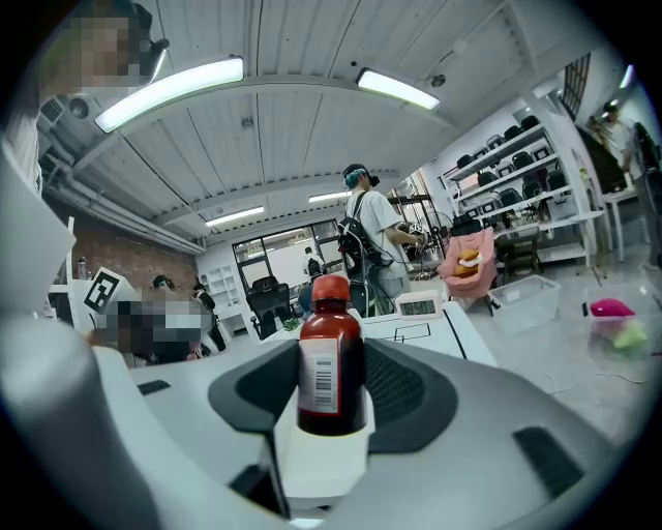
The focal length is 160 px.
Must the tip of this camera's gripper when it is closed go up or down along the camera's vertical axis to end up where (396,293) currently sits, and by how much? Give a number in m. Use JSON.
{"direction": "down", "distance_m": 0.148}

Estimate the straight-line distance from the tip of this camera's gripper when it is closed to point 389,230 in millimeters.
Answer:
936

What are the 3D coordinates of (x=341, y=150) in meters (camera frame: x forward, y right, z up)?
(2.394, 0.190, 1.957)

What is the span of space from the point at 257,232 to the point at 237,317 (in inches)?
95.36

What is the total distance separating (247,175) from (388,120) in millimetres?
2426

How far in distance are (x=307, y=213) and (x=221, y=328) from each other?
3973 mm

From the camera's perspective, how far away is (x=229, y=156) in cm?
170.0

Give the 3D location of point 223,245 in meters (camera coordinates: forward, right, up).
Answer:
(3.879, -2.996, 0.469)

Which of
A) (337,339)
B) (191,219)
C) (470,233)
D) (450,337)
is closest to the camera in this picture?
(337,339)

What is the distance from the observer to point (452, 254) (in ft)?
5.655

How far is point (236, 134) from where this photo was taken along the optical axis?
55.37 inches

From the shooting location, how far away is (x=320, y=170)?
2818 mm

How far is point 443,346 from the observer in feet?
0.896

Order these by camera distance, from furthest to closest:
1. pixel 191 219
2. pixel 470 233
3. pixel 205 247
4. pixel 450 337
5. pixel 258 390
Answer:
pixel 205 247 > pixel 191 219 > pixel 470 233 > pixel 450 337 > pixel 258 390

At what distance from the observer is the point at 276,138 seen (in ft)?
5.681

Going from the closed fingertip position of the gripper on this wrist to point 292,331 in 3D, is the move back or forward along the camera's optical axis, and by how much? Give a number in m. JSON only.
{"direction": "forward", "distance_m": 0.469}

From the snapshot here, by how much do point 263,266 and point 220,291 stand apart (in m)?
1.343

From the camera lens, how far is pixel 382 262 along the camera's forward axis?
3.136 feet

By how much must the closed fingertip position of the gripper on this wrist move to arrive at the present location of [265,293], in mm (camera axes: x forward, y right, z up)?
(1594, -746, -301)

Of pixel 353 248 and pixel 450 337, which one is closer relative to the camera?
pixel 450 337

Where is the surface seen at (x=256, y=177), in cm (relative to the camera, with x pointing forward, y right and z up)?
(237.3, -130.0, 147.6)

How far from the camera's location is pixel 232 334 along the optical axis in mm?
3600

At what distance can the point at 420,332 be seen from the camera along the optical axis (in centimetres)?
36.2

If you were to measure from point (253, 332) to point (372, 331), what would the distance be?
3.990m

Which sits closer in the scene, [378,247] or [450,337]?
[450,337]

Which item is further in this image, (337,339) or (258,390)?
(337,339)

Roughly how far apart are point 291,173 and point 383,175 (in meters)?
2.255
